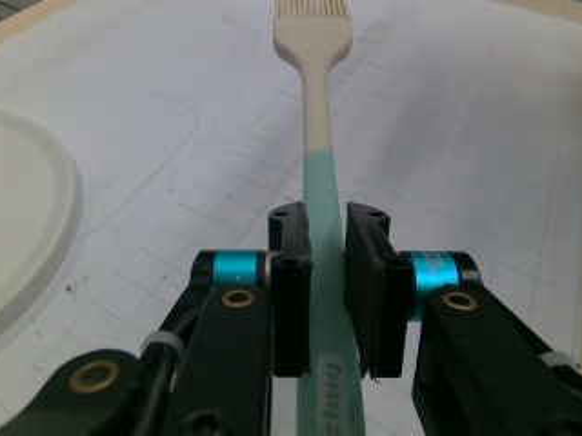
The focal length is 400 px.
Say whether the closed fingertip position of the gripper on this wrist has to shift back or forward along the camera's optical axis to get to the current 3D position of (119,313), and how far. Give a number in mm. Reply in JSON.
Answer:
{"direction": "forward", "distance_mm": 97}

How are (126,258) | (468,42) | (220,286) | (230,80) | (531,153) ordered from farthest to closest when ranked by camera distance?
1. (468,42)
2. (230,80)
3. (531,153)
4. (126,258)
5. (220,286)

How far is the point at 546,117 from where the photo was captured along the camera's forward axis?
0.324 metres

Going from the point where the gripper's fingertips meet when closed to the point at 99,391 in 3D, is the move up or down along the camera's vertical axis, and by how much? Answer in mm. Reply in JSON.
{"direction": "down", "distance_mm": 18}

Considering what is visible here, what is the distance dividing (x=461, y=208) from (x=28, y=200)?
276mm

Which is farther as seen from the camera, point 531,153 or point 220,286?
point 531,153

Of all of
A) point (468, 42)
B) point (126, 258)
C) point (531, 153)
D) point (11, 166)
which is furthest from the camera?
point (468, 42)

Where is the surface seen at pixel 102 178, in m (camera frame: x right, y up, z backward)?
(-0.128, 0.027, -0.265)

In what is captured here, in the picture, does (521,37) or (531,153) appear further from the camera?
(521,37)

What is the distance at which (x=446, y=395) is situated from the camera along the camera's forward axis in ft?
0.221

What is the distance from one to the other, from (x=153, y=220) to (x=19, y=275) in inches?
3.02

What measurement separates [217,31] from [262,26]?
4.6 centimetres

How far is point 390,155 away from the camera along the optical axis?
28.9 centimetres

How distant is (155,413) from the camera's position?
0.055 metres

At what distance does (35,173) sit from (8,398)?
0.451 ft

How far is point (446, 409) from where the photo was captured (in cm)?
6.6

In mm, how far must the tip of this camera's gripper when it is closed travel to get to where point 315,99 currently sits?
45

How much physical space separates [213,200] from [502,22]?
37.5 cm

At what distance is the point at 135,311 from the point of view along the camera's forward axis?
210mm

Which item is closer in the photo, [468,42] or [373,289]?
[373,289]

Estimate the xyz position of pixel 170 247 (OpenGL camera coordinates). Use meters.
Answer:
(-0.073, -0.018, -0.235)

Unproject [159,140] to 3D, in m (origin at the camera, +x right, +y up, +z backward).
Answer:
(-0.097, 0.057, -0.289)

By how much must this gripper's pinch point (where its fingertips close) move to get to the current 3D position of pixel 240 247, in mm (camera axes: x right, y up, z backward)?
(-40, -12, -124)

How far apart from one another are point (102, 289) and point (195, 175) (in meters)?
0.096

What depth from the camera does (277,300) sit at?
75 mm

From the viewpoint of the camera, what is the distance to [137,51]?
1.172 feet

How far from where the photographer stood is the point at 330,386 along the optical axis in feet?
0.259
